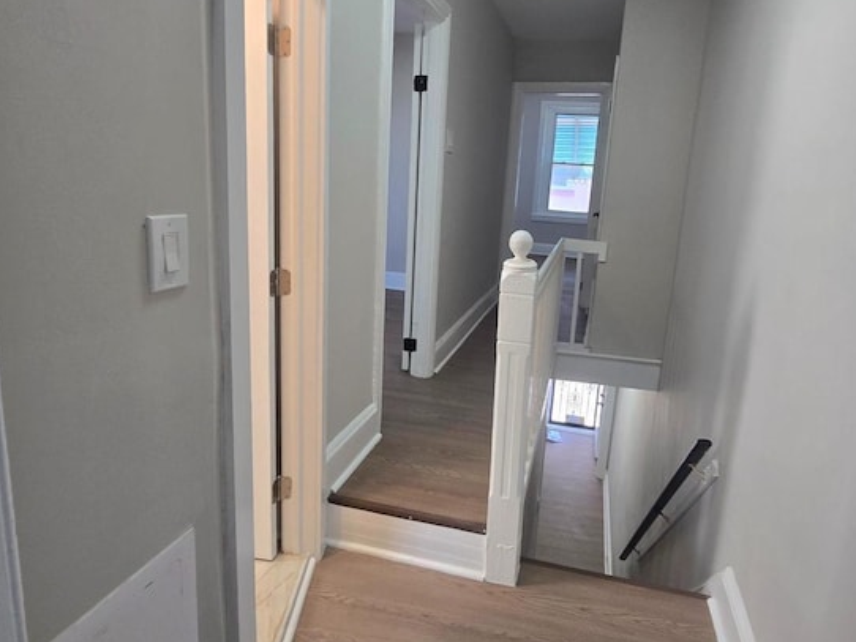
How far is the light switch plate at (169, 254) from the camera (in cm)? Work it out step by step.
Opposite edges: (164, 214), (168, 291)
Real size ~ 12.5 cm
Size in the image = sqrt((168 - 164)**2 + (291 - 214)**2) = 77 px
Focal length ~ 510 px
Depth = focal length * real size / size in the image = 510 * 12.5 / 77 = 82.8 cm
